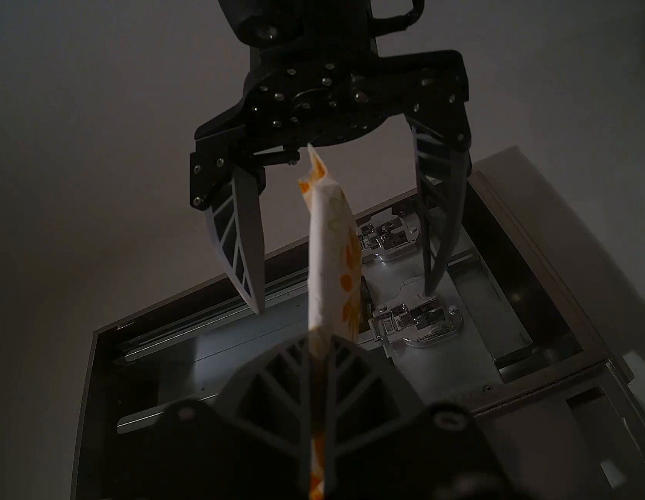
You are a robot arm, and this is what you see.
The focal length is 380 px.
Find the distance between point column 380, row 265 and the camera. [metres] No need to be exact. 0.48m.
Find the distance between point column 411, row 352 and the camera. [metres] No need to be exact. 0.40m.
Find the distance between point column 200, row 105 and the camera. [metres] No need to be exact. 0.65m.
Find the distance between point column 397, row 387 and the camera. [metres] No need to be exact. 0.09m.
